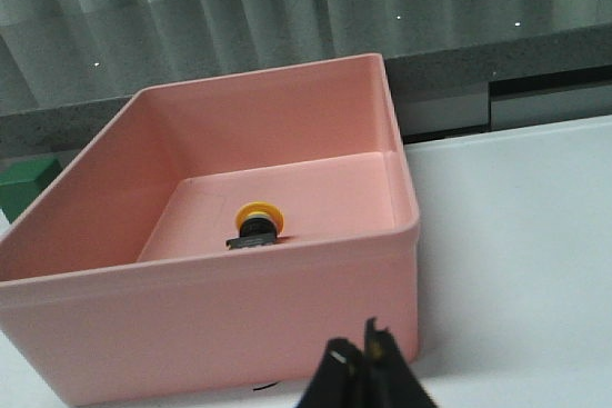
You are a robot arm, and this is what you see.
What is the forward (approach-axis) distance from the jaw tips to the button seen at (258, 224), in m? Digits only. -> 0.298
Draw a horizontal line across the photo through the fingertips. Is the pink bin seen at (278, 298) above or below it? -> above
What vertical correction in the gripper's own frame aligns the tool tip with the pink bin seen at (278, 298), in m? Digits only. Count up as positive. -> -0.064
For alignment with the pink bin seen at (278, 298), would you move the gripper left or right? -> left
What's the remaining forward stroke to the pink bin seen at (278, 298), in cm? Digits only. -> 15.7
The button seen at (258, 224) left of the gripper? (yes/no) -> yes
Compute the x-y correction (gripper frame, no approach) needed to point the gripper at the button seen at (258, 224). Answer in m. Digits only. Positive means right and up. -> (-0.078, -0.074)
